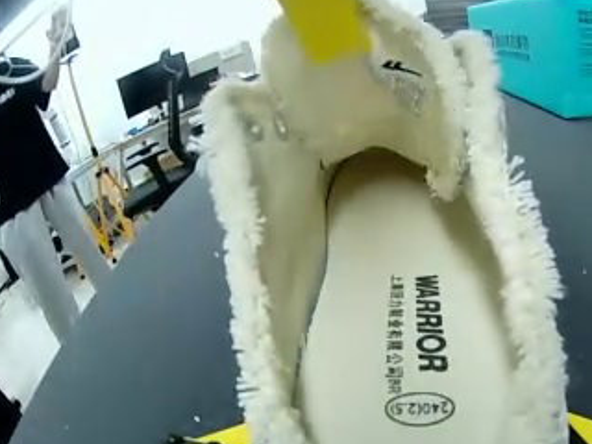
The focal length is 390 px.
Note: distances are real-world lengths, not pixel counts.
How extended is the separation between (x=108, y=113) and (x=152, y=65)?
77.3 cm

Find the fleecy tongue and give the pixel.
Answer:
(348, 106)

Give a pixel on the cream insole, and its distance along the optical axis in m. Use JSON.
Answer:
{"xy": [394, 337], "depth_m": 0.100}

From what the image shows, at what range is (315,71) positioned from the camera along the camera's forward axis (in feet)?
0.431

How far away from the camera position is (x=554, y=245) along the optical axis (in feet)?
0.530

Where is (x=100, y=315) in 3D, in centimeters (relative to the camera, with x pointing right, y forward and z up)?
(-14.7, 25.4, -5.9)

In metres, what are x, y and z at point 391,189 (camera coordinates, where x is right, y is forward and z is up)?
(0.038, 0.154, 0.013)

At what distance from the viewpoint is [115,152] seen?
9.046 feet

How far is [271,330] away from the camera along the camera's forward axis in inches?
3.52

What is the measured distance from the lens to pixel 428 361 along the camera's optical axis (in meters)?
0.090

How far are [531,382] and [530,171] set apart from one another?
23.4 centimetres

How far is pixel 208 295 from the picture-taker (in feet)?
0.738

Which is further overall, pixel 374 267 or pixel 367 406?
pixel 374 267

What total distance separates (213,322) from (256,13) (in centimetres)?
355.6

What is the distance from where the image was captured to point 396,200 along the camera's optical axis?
0.485ft

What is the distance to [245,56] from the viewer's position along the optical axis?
10.797ft

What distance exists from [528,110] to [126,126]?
11.700 ft

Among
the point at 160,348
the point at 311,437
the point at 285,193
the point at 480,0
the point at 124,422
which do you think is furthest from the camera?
the point at 480,0

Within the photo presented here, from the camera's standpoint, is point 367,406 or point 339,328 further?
point 339,328
